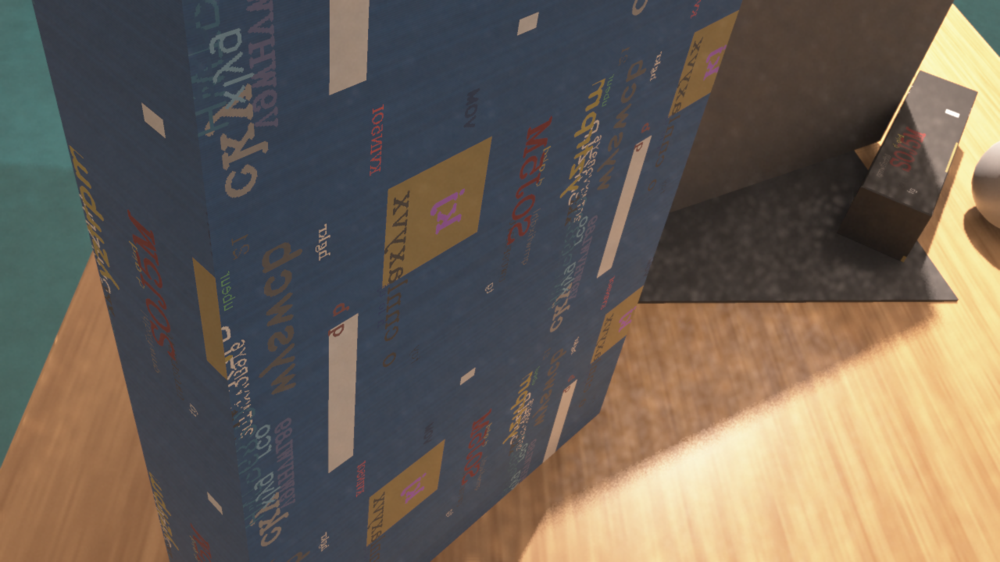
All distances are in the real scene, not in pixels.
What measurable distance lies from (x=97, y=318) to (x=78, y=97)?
28.8 cm

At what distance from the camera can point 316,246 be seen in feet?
0.62

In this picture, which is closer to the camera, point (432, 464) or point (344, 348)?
point (344, 348)

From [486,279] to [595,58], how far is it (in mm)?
70

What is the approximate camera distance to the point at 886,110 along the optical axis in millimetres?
626

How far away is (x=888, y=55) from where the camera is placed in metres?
0.58

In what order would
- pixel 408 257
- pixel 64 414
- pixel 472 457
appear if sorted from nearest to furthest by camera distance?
pixel 408 257 < pixel 472 457 < pixel 64 414

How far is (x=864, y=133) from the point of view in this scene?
2.069 ft

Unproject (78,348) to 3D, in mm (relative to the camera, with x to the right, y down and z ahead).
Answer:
(-201, 32, 422)

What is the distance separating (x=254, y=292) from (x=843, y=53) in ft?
1.54

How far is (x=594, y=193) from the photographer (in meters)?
0.28

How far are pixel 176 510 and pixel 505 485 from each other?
5.93 inches

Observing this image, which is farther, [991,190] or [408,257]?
[991,190]

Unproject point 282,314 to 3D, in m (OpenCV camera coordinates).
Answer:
(-0.048, 0.007, 0.194)

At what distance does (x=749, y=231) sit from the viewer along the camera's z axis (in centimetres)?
55.4

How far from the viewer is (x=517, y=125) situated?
224 mm

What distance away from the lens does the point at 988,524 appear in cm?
42.0
